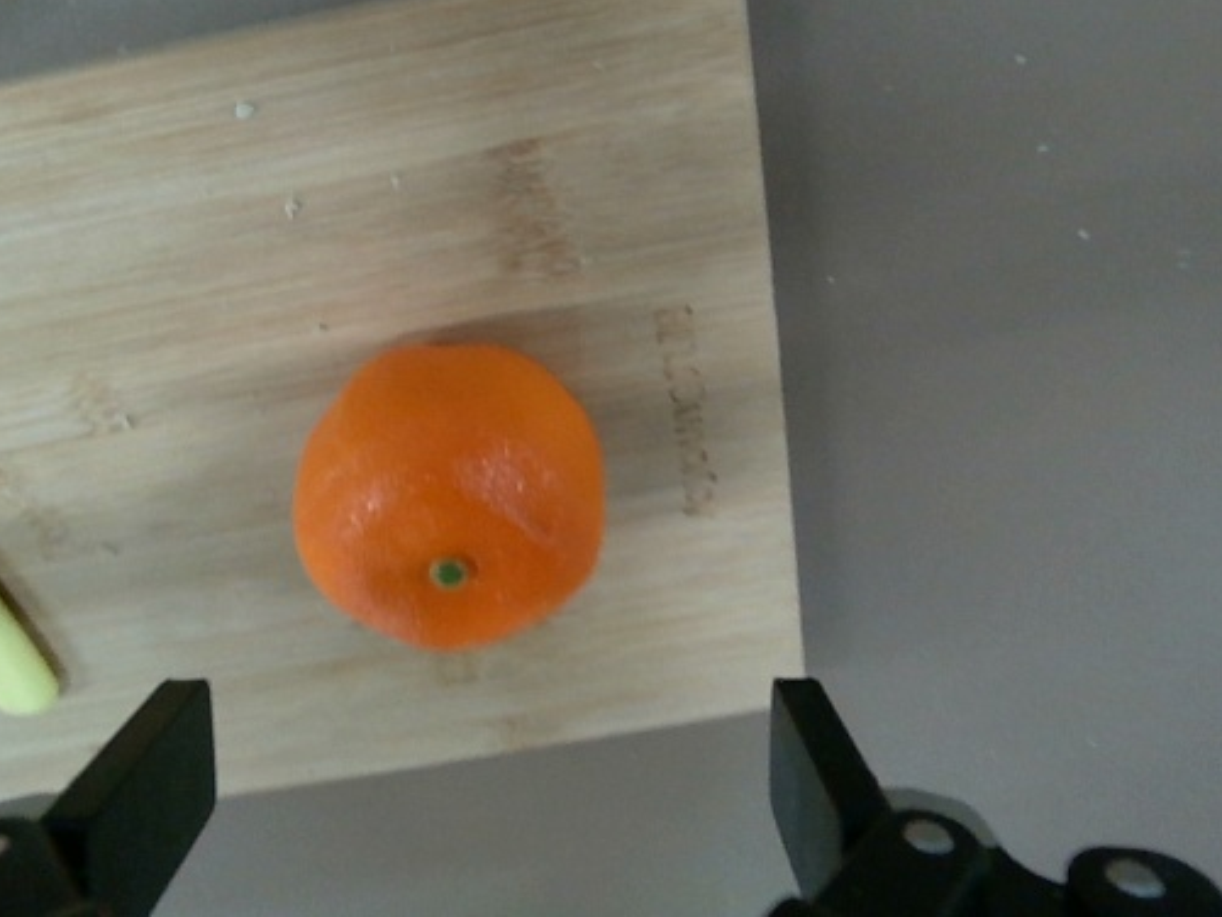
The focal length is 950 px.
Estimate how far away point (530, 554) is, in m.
0.208
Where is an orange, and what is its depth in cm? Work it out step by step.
Location: (452, 476)
Endpoints: (296, 496), (603, 496)
Size in pixels = 603 - 296 = 307 px
Physical size: about 7.0 cm
Depth = focal length * physical size / size in pixels = 950 * 7.0 / 307 = 21.7 cm
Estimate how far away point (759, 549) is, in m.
0.281
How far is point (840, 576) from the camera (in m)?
0.303
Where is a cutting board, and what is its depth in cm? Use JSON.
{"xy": [103, 281], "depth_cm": 23.2}
